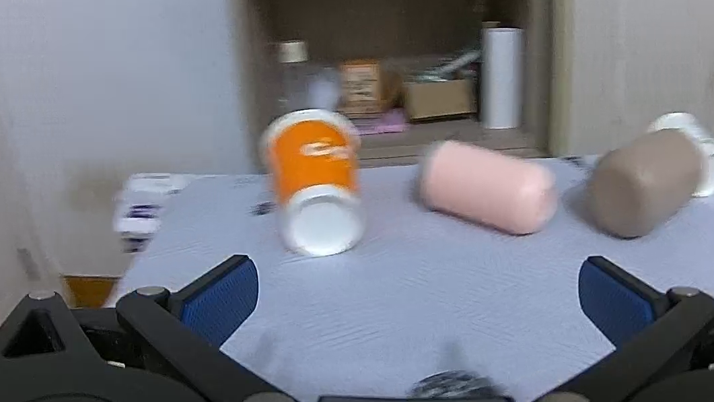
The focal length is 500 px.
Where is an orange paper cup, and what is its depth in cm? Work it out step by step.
Location: (311, 148)
Edge pixels: (274, 189), (357, 175)
Apparent span = √((357 - 274)² + (189 - 175)²) = 84 px
Physical span ≈ 7.1 cm
Distance = focal length × physical span / apparent span = 500 × 7.1 / 84 = 42.3 cm
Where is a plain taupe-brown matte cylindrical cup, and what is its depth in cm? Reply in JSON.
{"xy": [643, 181], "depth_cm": 37.2}
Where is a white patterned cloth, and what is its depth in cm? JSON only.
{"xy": [434, 293], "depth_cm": 34.9}
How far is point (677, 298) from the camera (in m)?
0.09
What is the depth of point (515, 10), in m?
0.87
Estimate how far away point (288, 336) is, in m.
0.31
